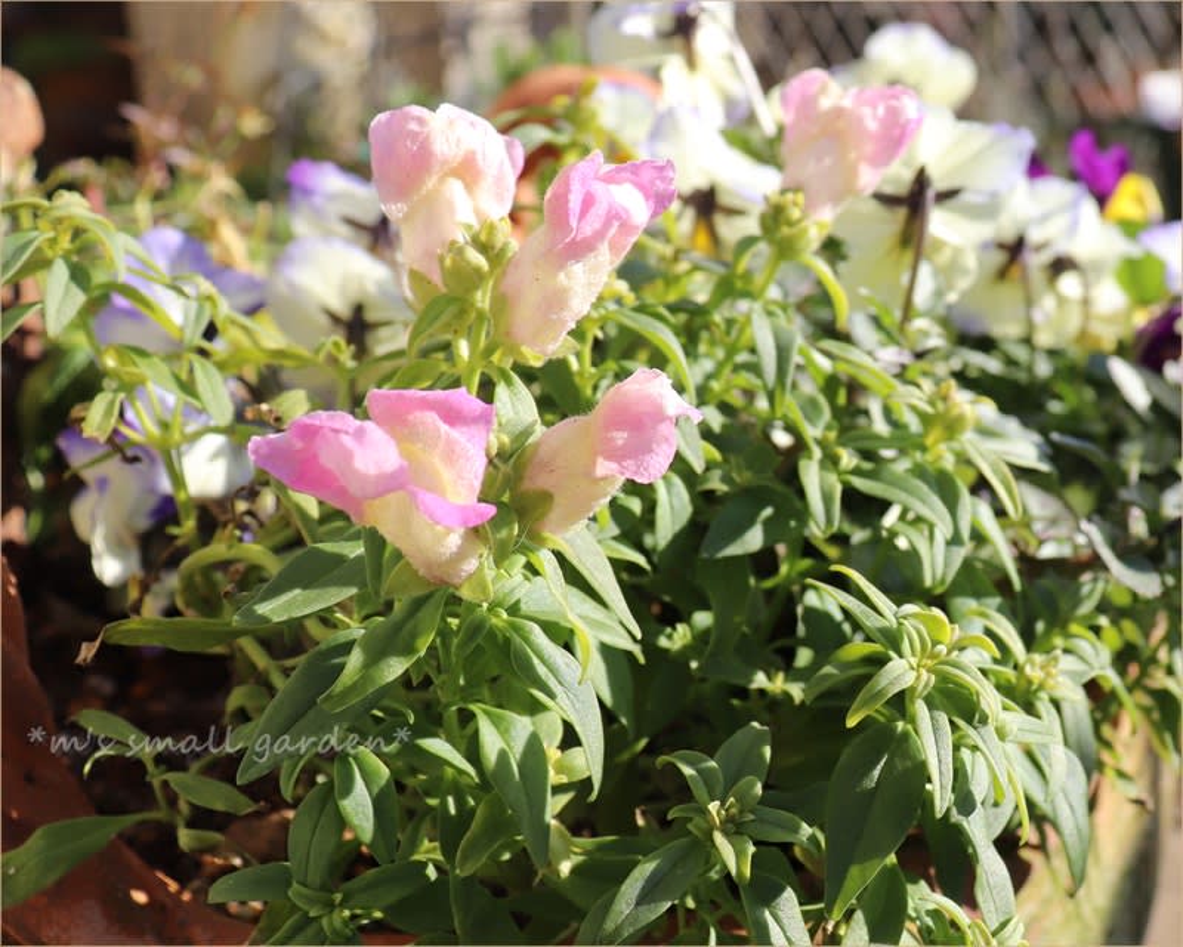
Set the gripper width for the green leaf located at (870, 808): how wide is it? Measure in inches. Just the number.
0.5

At what distance from the camera does the pink flower petal located at (333, 459) appear? Measure in inches. Just the number.
11.6

For my depth test, please say which of the purple pansy flower located at (142, 483) and the green leaf located at (870, 808) is the farther object.
purple pansy flower

How far does the camera sit from the white pansy flower located at (948, 203)? Measure in inches. Just the number.
17.5

